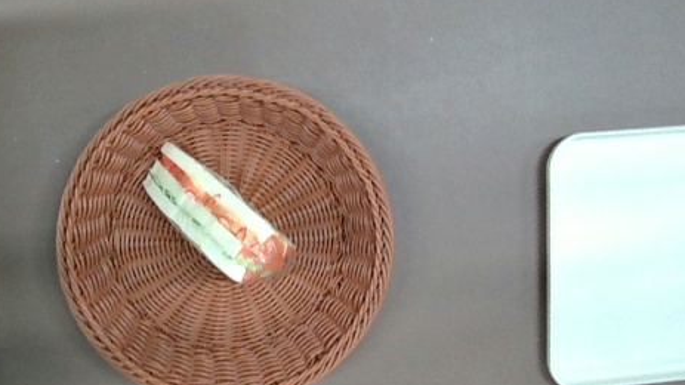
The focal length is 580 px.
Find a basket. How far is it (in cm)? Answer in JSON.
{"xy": [132, 335], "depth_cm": 53.1}
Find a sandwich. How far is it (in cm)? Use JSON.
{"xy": [216, 213], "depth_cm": 45.1}
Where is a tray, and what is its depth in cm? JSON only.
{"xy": [651, 255], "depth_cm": 58.7}
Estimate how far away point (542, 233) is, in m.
0.579
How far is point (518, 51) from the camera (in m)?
0.555
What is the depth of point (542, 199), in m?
0.574
